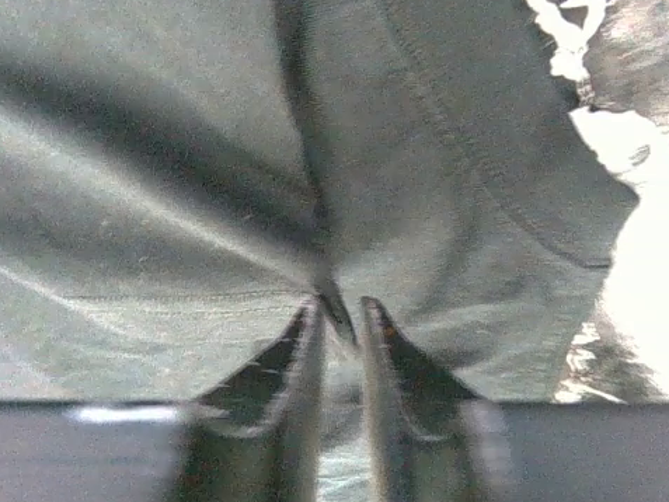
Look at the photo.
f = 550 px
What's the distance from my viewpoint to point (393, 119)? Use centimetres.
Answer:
14.8
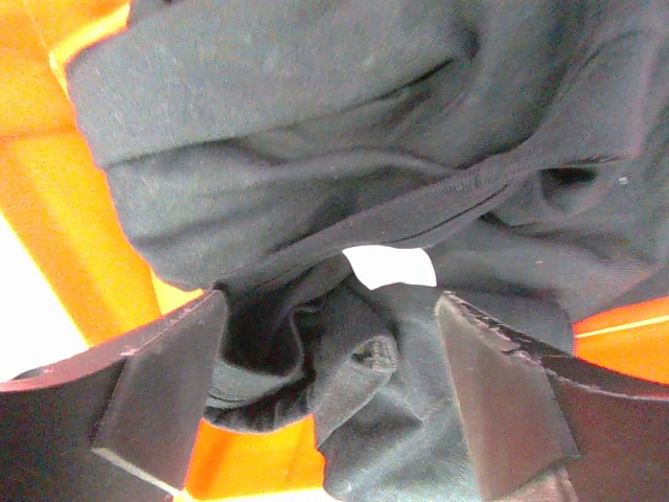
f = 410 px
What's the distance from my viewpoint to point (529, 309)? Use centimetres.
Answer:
16.5
